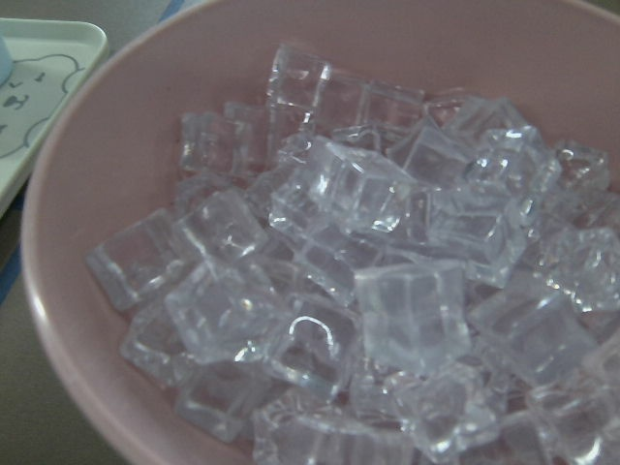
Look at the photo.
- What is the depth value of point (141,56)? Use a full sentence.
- Point (141,56) lies at roughly 15.5 cm from the camera.
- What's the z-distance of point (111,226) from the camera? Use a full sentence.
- In camera coordinates, point (111,226) has a depth of 14.8 cm.
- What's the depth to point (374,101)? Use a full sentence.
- Seen from the camera, point (374,101) lies at a depth of 20.0 cm.
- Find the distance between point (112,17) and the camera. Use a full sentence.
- In this image, the depth of point (112,17) is roughly 34.7 cm.
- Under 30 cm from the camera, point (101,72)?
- Yes.
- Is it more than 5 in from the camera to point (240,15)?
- Yes.
